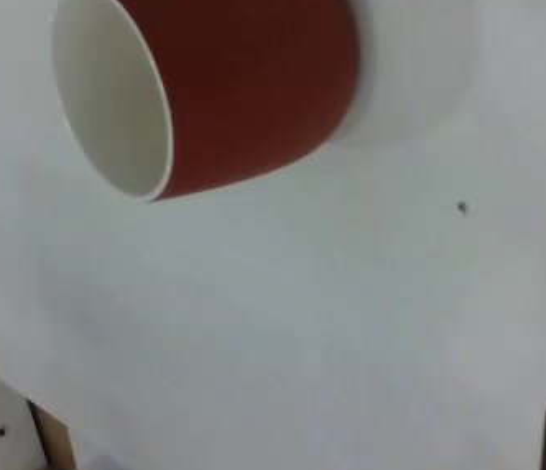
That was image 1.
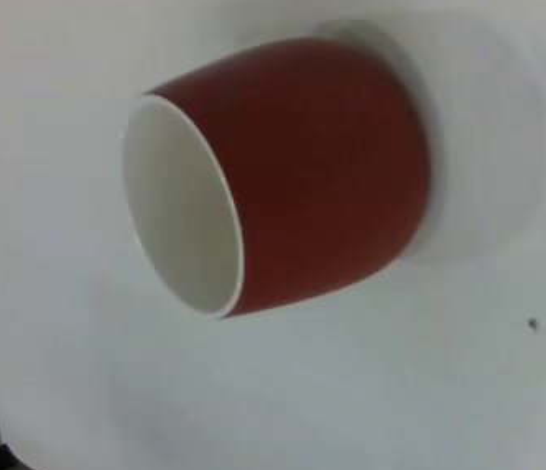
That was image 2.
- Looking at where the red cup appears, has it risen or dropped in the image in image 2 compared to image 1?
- Dropped.
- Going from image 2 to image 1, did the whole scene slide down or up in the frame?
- Up.
